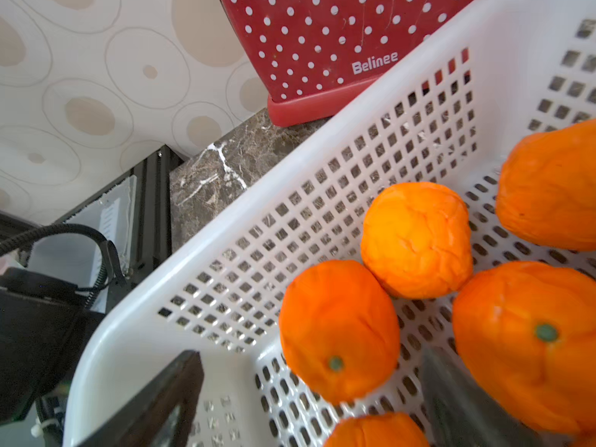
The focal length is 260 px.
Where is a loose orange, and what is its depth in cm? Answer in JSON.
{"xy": [336, 330], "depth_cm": 12.4}
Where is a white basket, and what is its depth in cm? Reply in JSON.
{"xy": [221, 226], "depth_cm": 14.6}
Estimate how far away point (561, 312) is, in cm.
10.0
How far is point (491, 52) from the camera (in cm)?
15.5
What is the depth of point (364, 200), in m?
0.175
